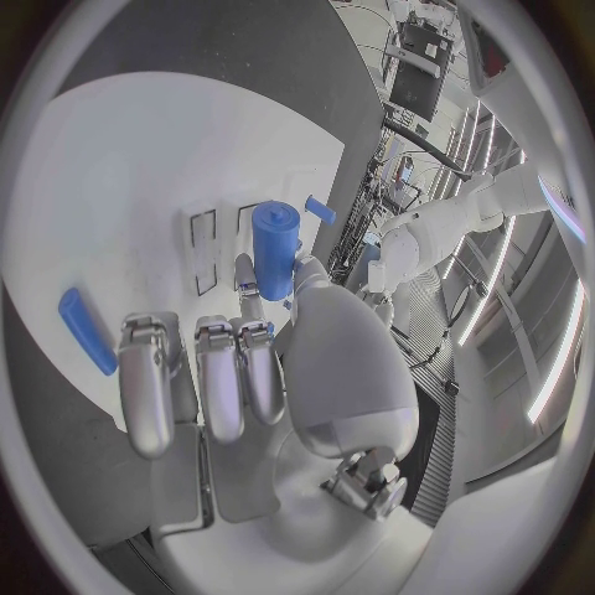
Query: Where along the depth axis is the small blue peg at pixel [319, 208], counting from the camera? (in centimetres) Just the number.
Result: 20.9
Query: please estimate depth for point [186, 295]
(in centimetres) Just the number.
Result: 12.5
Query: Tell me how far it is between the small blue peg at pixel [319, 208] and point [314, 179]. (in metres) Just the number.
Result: 0.040
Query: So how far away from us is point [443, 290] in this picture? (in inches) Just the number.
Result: 91.7
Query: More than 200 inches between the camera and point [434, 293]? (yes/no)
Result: no
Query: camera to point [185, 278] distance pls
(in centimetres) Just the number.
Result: 11.7
